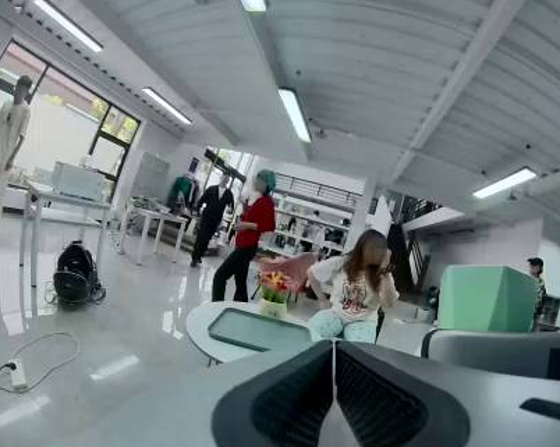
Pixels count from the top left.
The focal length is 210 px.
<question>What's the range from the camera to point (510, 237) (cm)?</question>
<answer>~294.7 cm</answer>
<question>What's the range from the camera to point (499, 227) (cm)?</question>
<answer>~333.9 cm</answer>
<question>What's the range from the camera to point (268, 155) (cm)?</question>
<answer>~478.3 cm</answer>
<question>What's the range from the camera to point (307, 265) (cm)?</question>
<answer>~272.5 cm</answer>
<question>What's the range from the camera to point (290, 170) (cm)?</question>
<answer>~536.9 cm</answer>
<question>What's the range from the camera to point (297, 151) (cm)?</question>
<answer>~456.9 cm</answer>
